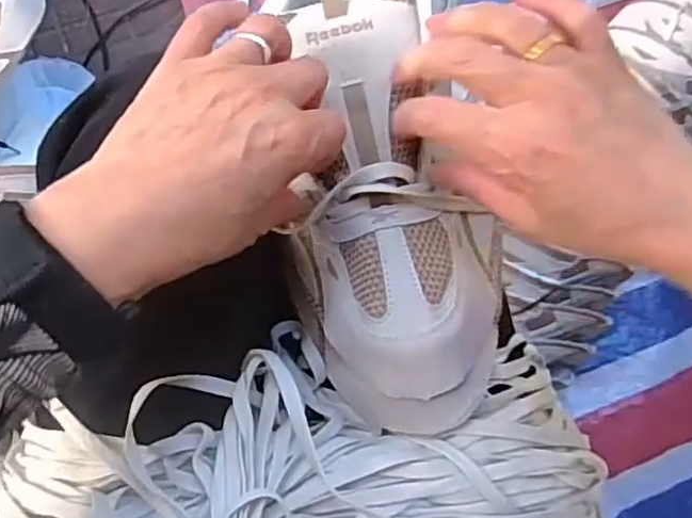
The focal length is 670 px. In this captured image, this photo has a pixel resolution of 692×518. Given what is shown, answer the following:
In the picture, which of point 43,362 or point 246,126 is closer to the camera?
point 43,362

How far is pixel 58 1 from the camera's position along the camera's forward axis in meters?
0.798

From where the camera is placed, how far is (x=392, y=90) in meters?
0.338

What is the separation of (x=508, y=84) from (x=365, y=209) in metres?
0.093

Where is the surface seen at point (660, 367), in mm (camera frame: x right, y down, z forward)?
(381, 131, 863)

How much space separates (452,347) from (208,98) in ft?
0.547

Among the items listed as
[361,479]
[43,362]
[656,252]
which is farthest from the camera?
[361,479]

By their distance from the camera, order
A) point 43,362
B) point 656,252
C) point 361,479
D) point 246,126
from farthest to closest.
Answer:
point 361,479 > point 656,252 > point 246,126 > point 43,362

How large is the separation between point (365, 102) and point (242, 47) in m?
0.082

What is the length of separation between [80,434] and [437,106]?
23.4 centimetres

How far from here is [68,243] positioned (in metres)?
0.218

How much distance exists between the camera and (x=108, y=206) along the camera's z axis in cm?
22.7

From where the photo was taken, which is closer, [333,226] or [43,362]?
[43,362]

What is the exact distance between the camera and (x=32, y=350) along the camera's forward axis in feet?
0.690

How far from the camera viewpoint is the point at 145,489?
31.8cm

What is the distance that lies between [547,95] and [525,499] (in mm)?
208

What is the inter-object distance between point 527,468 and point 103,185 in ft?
0.863

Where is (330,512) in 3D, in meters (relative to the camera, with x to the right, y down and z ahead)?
(-0.009, 0.126, 0.342)

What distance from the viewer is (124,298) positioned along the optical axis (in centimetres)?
23.0

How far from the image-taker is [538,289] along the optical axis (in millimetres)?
701

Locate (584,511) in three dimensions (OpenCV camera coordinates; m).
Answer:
(0.133, 0.142, 0.398)

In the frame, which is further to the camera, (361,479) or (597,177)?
(361,479)

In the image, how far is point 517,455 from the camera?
0.369m
